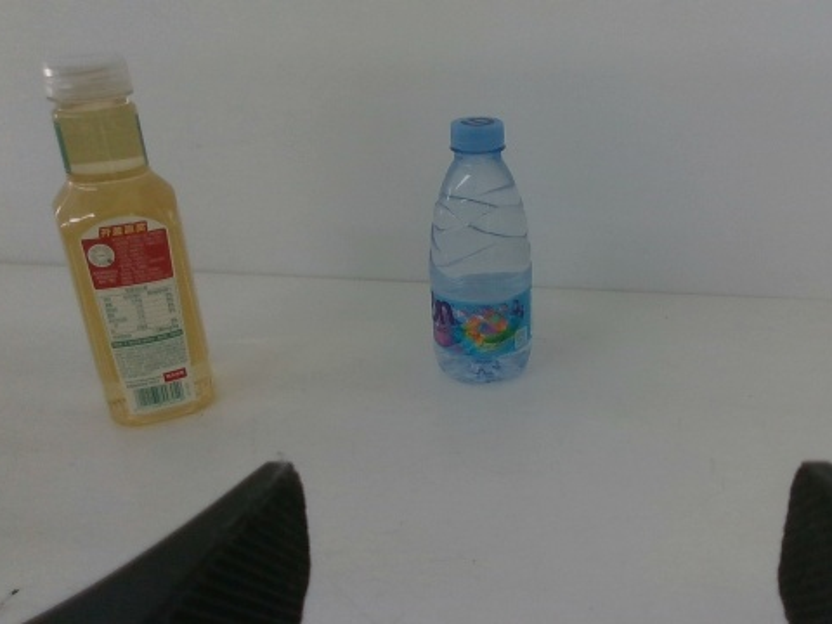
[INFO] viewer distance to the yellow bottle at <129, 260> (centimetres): 42.0
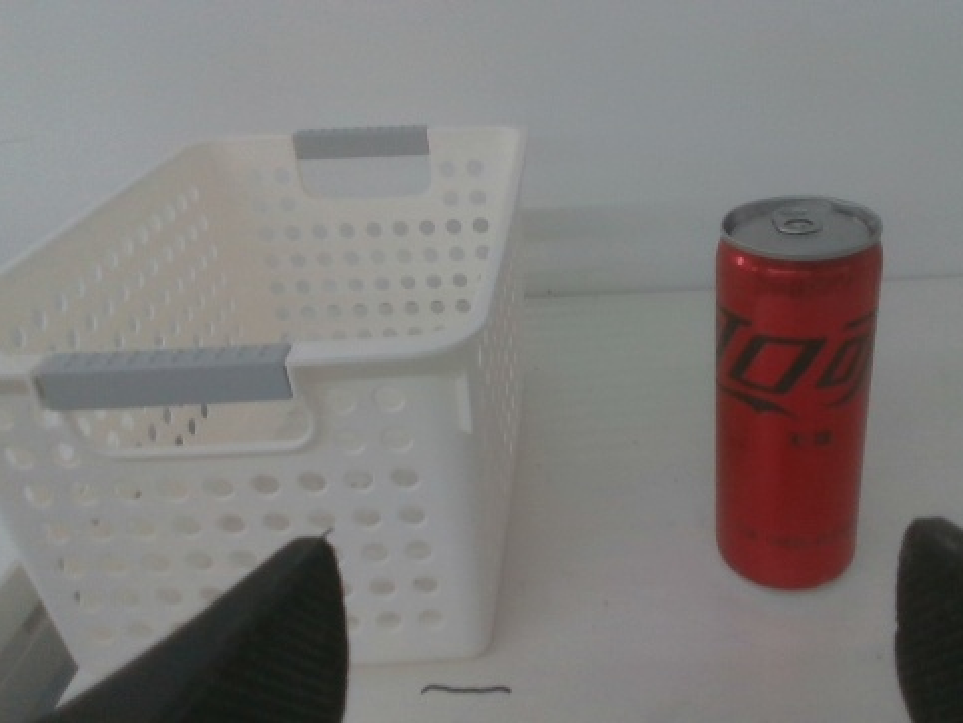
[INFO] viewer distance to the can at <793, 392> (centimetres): 31.0
